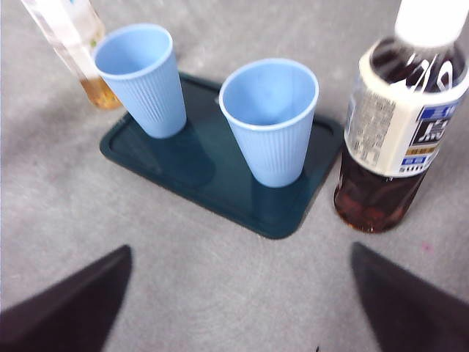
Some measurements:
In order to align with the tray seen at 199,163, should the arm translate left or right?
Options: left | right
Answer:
left
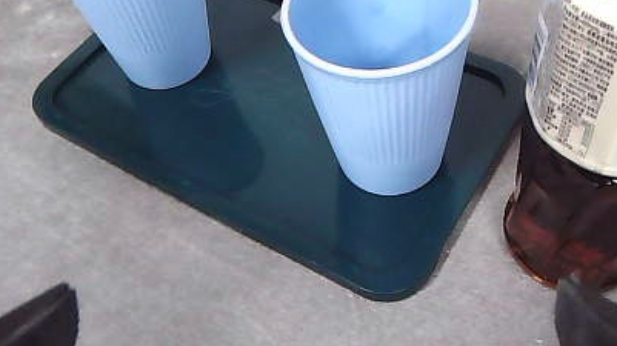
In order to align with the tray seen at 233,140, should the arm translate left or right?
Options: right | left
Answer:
left
